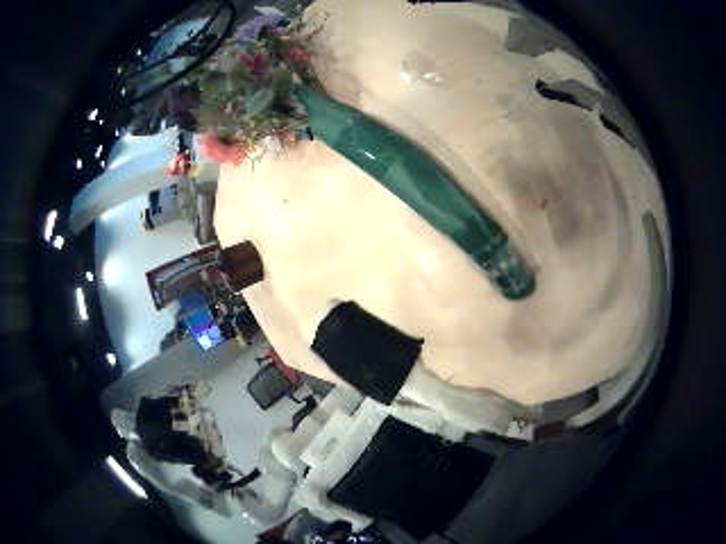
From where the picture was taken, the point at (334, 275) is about 252 millimetres away.
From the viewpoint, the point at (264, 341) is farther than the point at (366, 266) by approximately 2131 millimetres.
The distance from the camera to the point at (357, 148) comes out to 107 millimetres.
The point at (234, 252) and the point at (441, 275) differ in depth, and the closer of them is the point at (441, 275).
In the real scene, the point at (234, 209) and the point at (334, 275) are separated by 399 millimetres, point to point.
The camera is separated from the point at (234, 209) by 411 millimetres.
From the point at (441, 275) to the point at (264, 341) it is 2901 millimetres.
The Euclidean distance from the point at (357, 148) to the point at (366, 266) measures 133 millimetres.
